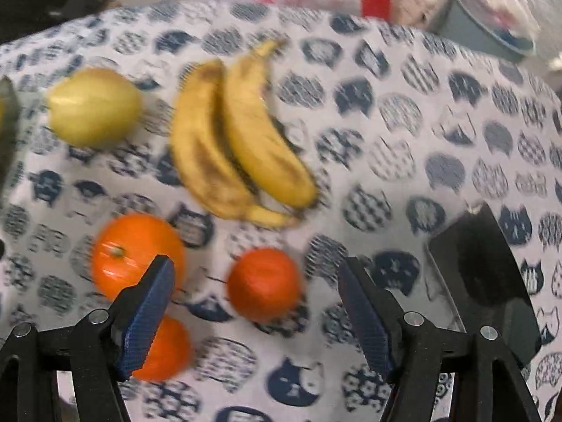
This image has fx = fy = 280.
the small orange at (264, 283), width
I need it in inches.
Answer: about 1.7 in
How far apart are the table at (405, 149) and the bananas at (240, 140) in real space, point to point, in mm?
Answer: about 135 mm
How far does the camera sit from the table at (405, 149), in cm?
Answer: about 20.9 cm
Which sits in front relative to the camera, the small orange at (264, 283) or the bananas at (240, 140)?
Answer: the small orange
